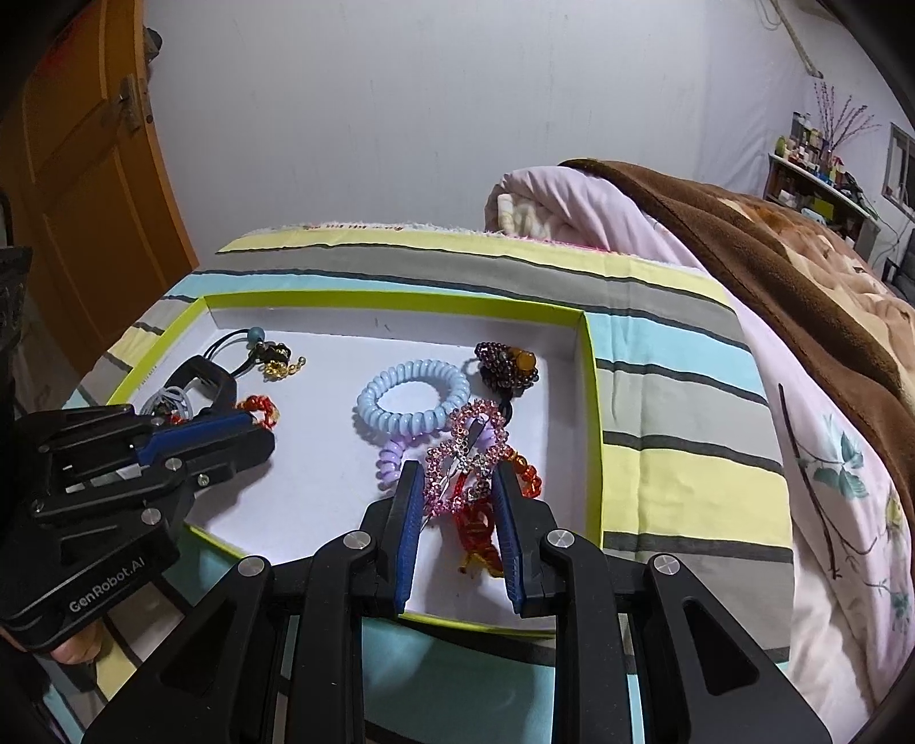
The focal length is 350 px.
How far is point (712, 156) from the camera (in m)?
1.068
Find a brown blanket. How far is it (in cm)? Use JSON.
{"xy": [735, 249], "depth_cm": 34.4}
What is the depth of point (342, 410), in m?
0.176
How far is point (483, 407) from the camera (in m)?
0.143
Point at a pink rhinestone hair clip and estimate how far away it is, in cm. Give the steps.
Position in the image: (490, 445)
Endpoints: (439, 515), (490, 400)
Size in the image = √((490 - 439)² + (515 - 400)²) = 126 px
True size ≈ 5.0 cm
Distance from the camera = focal length × true size / size in the image = 350 × 5.0 / 126 = 13.9 cm
